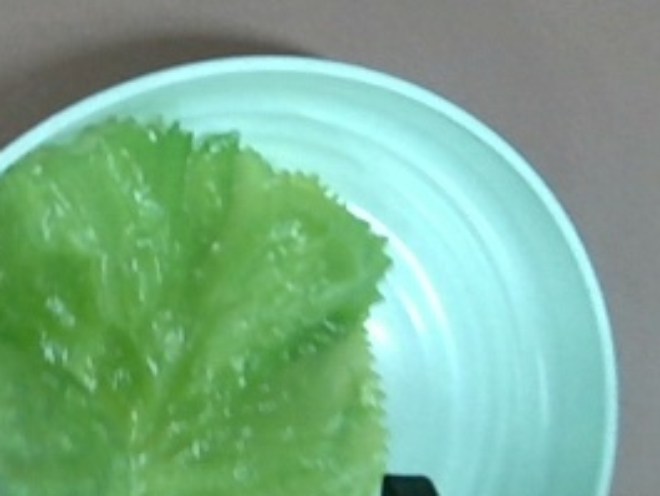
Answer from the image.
Where along the depth axis is point (367, 367), counting from the camera (m)? Roughly is fine.
0.22 m

Can you tell how far point (265, 103) is from the camera (m)? Roughly is fine.
0.21 m

Depth reading at point (105, 83) (m)? Roughly is fine.
0.22 m

